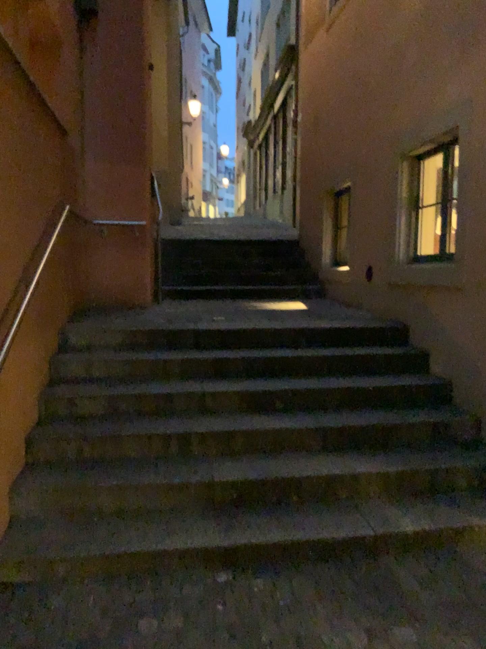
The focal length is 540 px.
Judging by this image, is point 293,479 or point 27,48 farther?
point 27,48

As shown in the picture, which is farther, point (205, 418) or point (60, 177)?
point (60, 177)

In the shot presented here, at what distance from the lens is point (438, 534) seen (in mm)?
2734

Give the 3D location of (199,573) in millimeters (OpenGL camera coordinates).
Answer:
(-191, -1160, -2457)

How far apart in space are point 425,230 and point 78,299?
9.63ft

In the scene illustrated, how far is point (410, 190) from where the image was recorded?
452 centimetres

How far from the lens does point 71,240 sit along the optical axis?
4277 mm

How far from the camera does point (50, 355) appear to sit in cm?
375

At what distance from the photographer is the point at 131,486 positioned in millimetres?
2773

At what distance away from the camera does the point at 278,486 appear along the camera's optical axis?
2.90m

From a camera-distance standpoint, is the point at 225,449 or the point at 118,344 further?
the point at 118,344

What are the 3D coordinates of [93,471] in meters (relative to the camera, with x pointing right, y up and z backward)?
(-0.79, -0.82, -2.88)

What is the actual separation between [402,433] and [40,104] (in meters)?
3.09

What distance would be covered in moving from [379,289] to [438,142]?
143cm

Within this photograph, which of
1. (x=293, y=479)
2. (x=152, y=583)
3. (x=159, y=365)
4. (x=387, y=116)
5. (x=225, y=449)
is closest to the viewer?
(x=152, y=583)

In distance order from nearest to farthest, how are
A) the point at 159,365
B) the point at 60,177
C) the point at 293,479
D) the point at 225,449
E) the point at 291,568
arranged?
the point at 291,568, the point at 293,479, the point at 225,449, the point at 159,365, the point at 60,177

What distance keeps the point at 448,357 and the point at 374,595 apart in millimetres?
1978

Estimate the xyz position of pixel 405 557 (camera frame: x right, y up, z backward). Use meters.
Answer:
(0.79, -1.17, -2.63)

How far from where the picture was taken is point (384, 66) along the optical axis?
4.75 metres

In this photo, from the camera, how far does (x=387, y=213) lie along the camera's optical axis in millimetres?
4875

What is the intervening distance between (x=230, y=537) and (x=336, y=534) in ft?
1.71

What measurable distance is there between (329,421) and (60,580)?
174cm

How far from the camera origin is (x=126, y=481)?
282 centimetres
